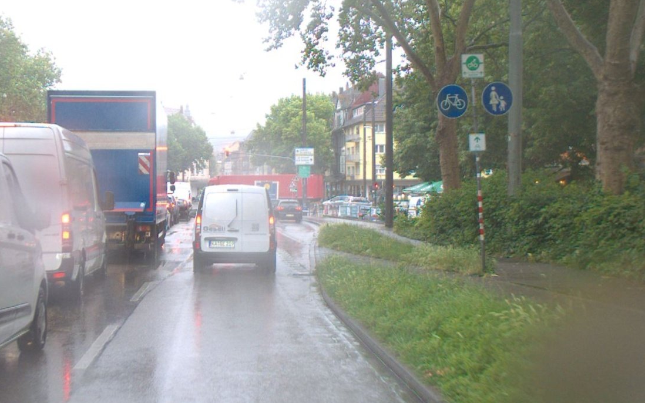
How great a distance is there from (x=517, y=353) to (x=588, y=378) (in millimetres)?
503

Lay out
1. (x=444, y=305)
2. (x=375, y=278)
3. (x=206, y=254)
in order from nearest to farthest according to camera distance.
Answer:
(x=444, y=305)
(x=375, y=278)
(x=206, y=254)

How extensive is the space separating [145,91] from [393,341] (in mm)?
13680

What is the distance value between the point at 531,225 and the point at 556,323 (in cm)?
1363

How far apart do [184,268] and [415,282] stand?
34.8ft

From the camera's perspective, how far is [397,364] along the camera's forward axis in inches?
353

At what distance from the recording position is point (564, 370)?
6.73m

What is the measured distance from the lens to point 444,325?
924 centimetres

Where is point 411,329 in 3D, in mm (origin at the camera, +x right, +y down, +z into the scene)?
(891, 1224, 9647)

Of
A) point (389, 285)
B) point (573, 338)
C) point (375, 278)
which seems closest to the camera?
point (573, 338)

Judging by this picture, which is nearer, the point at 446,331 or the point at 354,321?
the point at 446,331

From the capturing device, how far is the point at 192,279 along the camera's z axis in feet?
72.4

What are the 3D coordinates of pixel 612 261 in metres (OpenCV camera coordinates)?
(5.04, 0.99, 17.05)

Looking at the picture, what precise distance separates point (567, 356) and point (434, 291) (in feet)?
13.6

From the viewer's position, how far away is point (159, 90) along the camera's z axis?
21923 mm

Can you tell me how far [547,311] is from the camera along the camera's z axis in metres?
8.79

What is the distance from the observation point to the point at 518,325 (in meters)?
8.82

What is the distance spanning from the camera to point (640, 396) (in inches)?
254

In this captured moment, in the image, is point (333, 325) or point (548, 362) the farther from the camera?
point (333, 325)

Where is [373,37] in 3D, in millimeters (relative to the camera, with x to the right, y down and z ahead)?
(2152, -6641, 40777)

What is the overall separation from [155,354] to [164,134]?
16.1 feet

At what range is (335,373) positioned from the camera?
8.52m

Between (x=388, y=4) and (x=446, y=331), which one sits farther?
(x=388, y=4)
